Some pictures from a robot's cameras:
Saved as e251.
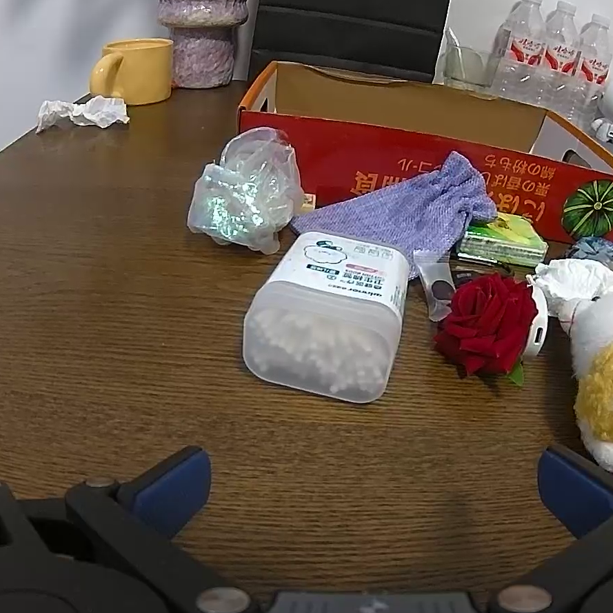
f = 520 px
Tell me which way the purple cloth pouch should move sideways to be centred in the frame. Left
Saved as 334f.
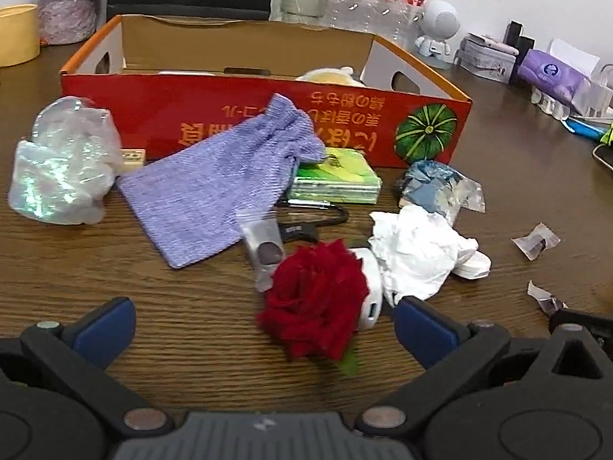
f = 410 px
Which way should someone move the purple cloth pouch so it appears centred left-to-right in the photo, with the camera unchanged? Left
